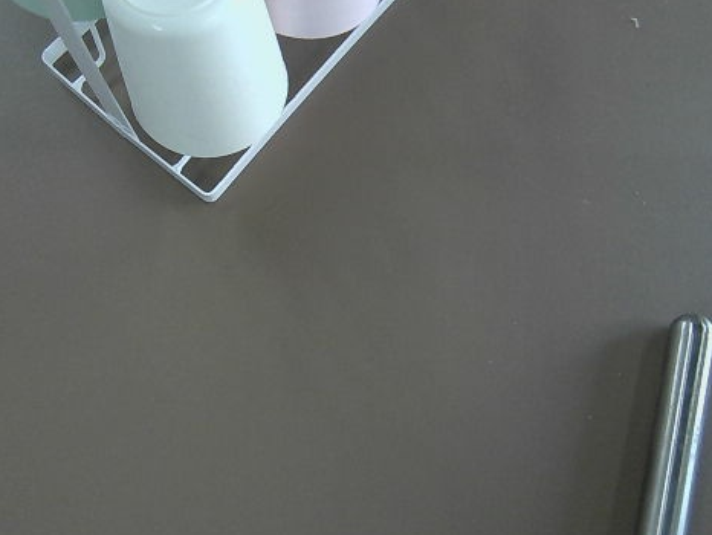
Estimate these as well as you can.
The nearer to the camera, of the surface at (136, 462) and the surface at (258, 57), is the surface at (258, 57).
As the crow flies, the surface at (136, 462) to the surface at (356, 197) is 19 centimeters.
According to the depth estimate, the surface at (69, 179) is 41 centimeters from the camera.
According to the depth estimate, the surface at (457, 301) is 41 centimeters from the camera.
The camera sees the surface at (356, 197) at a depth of 42 centimeters.
